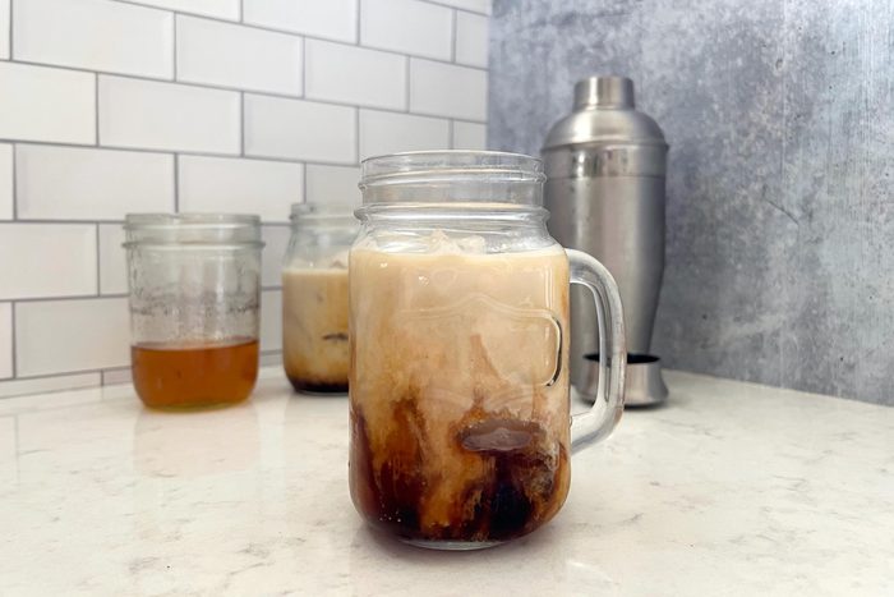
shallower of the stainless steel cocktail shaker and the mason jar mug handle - The mason jar mug handle
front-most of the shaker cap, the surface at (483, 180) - The surface at (483, 180)
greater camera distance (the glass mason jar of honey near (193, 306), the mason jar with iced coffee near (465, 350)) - The glass mason jar of honey
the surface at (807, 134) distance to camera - 703 millimetres
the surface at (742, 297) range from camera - 741 millimetres
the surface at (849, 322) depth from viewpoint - 691 millimetres
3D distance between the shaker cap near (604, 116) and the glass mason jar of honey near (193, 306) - 253 millimetres
